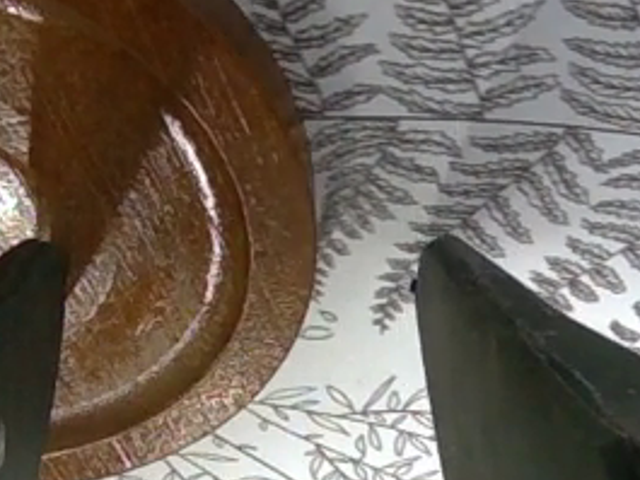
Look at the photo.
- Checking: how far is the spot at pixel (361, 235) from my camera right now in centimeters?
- approximately 15.6 cm
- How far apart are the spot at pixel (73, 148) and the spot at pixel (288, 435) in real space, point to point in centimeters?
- approximately 7.4 cm
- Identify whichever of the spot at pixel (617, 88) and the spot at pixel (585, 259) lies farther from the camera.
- the spot at pixel (585, 259)
